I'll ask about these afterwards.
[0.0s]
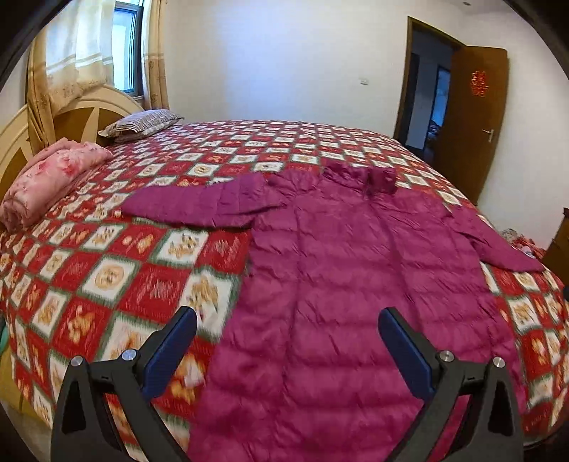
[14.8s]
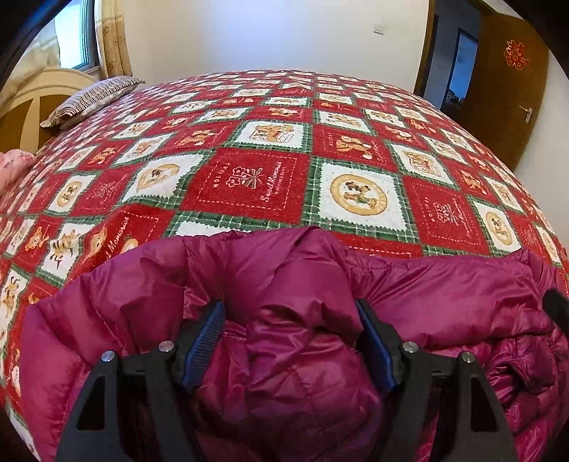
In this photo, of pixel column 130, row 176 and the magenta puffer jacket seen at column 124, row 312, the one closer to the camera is the magenta puffer jacket seen at column 124, row 312.
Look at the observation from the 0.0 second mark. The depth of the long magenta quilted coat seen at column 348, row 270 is 252 millimeters.
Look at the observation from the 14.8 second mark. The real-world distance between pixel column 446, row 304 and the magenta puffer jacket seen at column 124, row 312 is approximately 155 millimeters.
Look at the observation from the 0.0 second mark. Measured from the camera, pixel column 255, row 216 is 347 millimeters away.
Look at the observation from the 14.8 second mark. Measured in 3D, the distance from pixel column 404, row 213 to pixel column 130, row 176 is 263 millimeters.
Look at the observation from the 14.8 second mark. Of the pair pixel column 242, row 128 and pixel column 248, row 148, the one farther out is pixel column 242, row 128.
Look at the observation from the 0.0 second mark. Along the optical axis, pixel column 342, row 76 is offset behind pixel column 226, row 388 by 1373 millimeters.
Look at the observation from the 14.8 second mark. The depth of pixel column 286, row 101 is 333 millimeters.
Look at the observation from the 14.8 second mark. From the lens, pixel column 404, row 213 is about 153 millimeters away.
